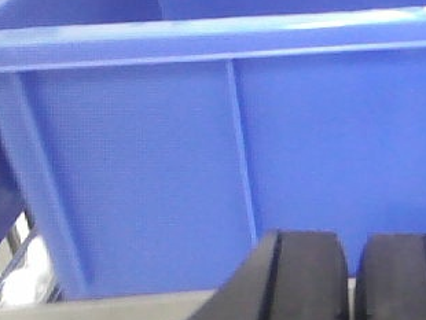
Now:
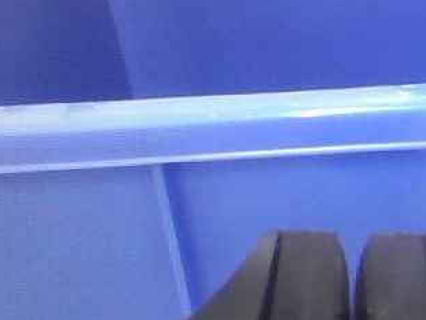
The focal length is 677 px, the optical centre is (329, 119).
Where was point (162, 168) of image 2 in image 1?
[233, 62]
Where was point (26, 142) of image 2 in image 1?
[147, 42]
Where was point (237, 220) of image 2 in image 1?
[279, 103]
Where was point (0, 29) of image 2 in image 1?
out of view
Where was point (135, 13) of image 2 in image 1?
out of view
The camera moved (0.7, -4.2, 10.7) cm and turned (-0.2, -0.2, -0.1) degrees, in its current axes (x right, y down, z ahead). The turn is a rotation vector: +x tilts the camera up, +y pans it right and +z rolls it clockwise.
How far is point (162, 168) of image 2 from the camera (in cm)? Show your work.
Same point in image 1: (233, 62)
Lens distortion: small
With the camera's turn undone = (233, 62) rotated by (0.2, 0.2, 0.1) degrees = (235, 59)
Shift in y = 59 - 168 = -109 px
Pixels from centre = 59 - 119 = -60 px
Depth = (focal length * move down - pixels from centre * move ahead) / shift = (677 * (-4.2) - (-60) * 10.7) / (-109) = (-2843.4 - (-642)) / (-109) = -2201.4 / (-109) = 20.2 cm
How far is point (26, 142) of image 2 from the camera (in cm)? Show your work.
Same point in image 1: (147, 42)
Lens distortion: small
With the camera's turn undone = (147, 42) rotated by (0.2, 0.2, 0.1) degrees = (150, 39)
Shift in x = 150 - 26 = 124 px
Pixels from centre = 150 - 329 = -179 px
Depth = (focal length * move right - pixels from centre * move ahead) / shift = (677 * 0.7 - (-179) * 10.7) / 124 = (473.9 - (-1915.3)) / 124 = 2389.2 / 124 = 19.3 cm
